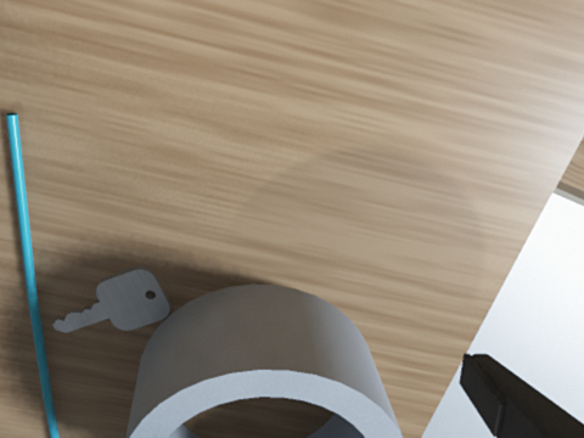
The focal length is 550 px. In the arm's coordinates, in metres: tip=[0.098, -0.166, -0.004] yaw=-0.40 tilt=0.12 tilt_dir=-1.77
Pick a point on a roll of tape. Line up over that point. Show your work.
Roll of tape: at (259, 360)
Going straight down, the gripper lands at: (195, 179)
Error right in the picture ~ 0.020 m
Error up in the picture ~ -0.043 m
Picture right, in the arm's axes = (cos(yaw), sin(yaw)) = (cos(-0.40), sin(-0.40)) = (0.921, -0.389)
Picture up, in the arm's axes = (-sin(yaw), cos(yaw)) = (0.389, 0.921)
Move = error right * picture right + error up * picture up = 0.020 * (0.921, -0.389) + (-0.043) * (0.389, 0.921) = (0.002, -0.047) m
Target = tip + move = (0.098, -0.166) + (0.002, -0.047) = (0.100, -0.213) m
Length of the move = sqrt(0.002**2 + (-0.047)**2) = 0.047 m
Lined up already (within 0.02 m)? 0.047 >= 0.02, so no
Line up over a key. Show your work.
Key: at (122, 302)
Going straight down, the gripper lands at: (195, 179)
Error right in the picture ~ -0.029 m
Error up in the picture ~ -0.048 m
Picture right, in the arm's axes = (cos(yaw), sin(yaw)) = (cos(-0.40), sin(-0.40)) = (0.921, -0.389)
Picture up, in the arm's axes = (-sin(yaw), cos(yaw)) = (0.389, 0.921)
Move = error right * picture right + error up * picture up = -0.029 * (0.921, -0.389) + (-0.048) * (0.389, 0.921) = (-0.045, -0.033) m
Target = tip + move = (0.098, -0.166) + (-0.045, -0.033) = (0.053, -0.199) m
Length of the move = sqrt((-0.045)**2 + (-0.033)**2) = 0.056 m
Lined up already (within 0.02 m)? 0.056 >= 0.02, so no
